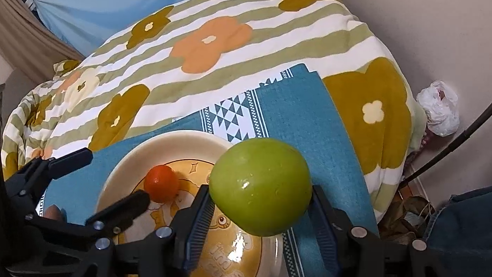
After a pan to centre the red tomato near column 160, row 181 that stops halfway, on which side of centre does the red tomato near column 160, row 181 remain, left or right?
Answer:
left
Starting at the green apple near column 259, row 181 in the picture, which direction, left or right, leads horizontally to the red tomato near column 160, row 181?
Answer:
left
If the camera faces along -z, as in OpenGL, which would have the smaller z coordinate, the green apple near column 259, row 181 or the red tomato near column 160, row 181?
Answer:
the red tomato
